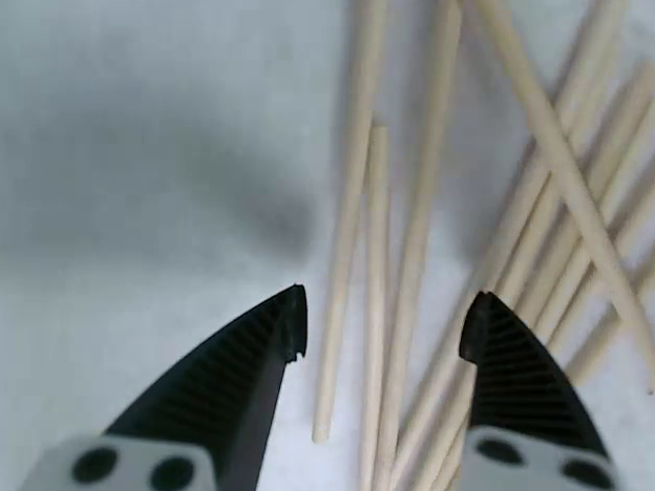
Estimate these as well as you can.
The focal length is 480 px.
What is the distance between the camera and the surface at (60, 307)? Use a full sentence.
The surface at (60, 307) sits 145 mm from the camera.
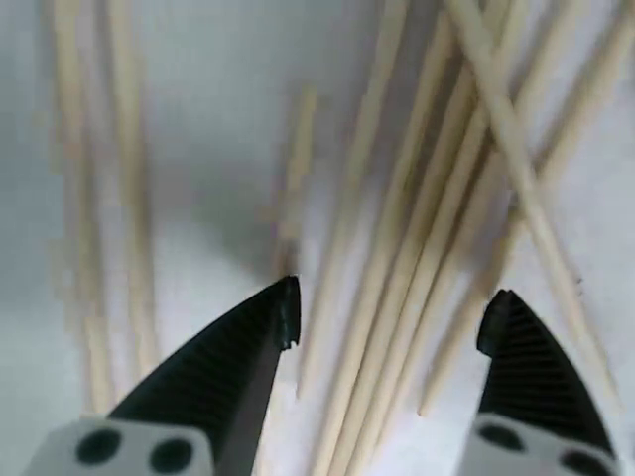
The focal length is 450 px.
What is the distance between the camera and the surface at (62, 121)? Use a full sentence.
The surface at (62, 121) sits 115 mm from the camera.
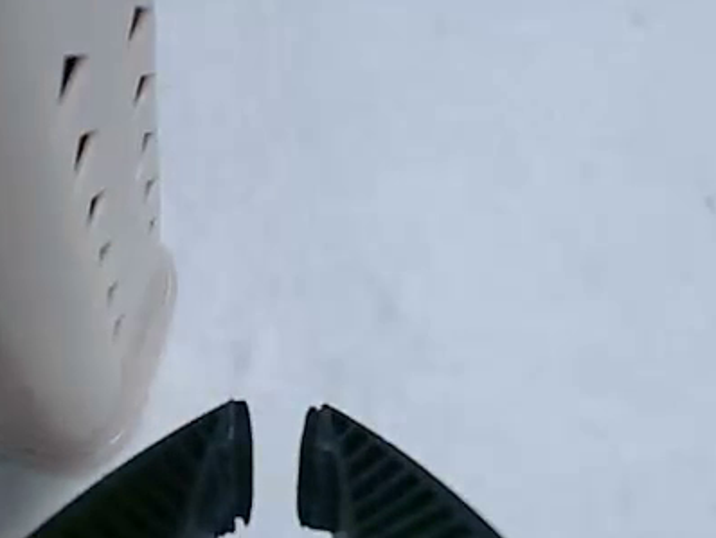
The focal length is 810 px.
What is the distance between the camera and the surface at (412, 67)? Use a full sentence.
The surface at (412, 67) sits 287 mm from the camera.
